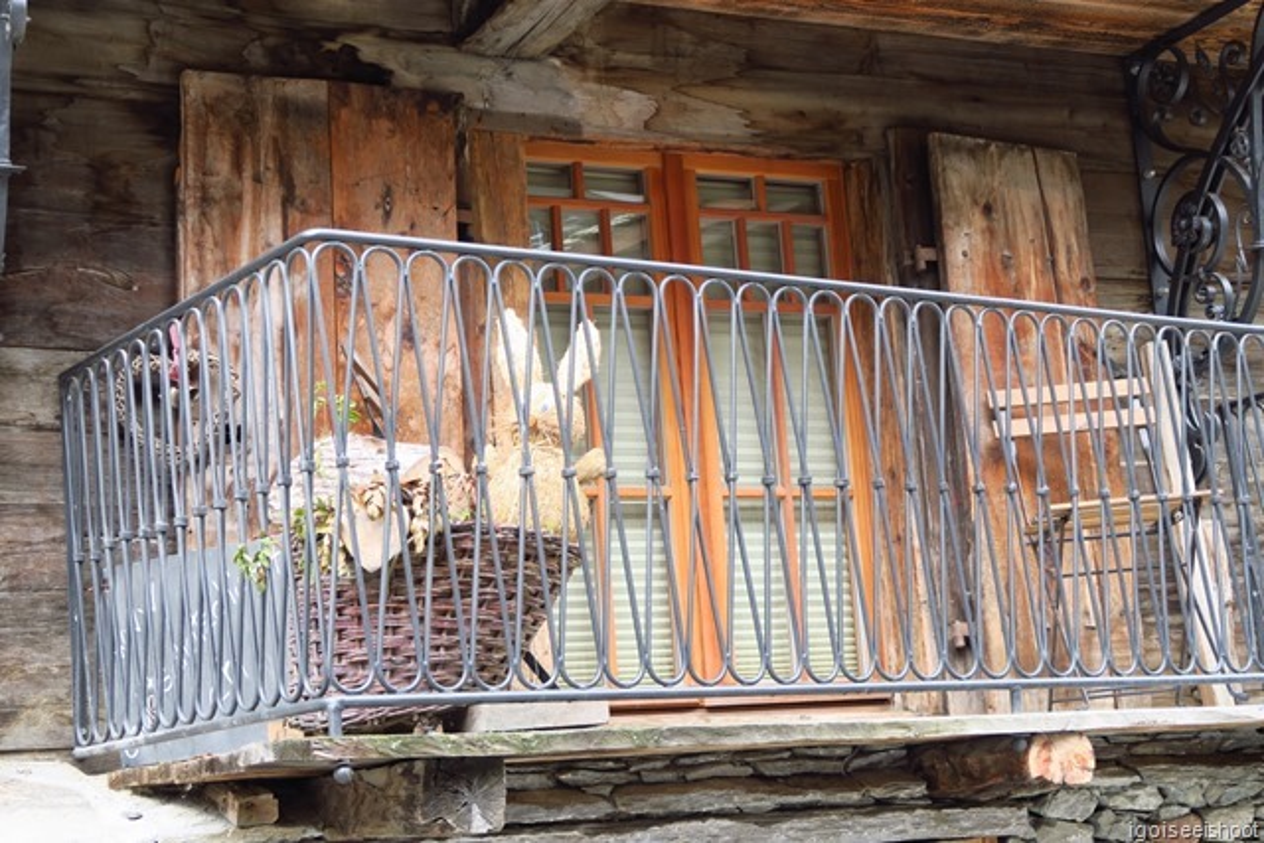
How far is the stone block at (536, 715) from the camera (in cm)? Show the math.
Endpoints: (463, 718), (611, 715)
Real size ≈ 36.4 cm
Apparent size = √((611 - 463)² + (718 - 715)²) = 148 px
Focal length ≈ 2040 px
Depth = focal length · real size / apparent size = 2040 · 36.4 / 148 = 501.7 cm
